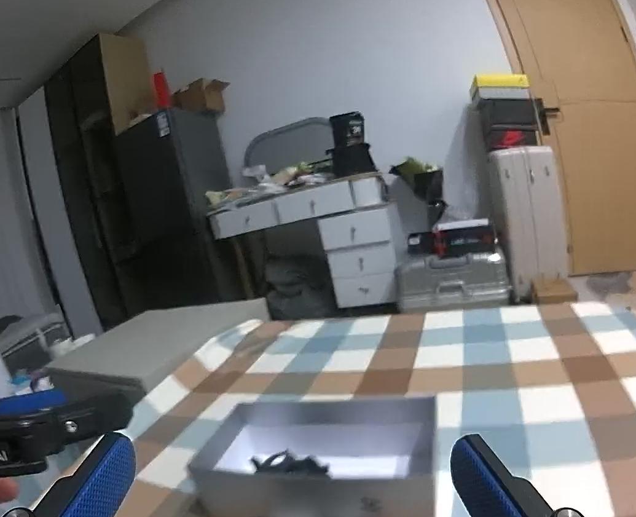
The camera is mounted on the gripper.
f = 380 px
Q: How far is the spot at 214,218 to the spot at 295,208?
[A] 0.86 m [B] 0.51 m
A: B
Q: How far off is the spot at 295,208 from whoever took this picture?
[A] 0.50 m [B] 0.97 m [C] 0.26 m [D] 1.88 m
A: D
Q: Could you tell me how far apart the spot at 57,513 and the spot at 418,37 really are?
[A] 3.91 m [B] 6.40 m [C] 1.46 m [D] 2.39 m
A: D
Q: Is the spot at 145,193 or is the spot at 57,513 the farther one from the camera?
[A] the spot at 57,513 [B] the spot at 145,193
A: B
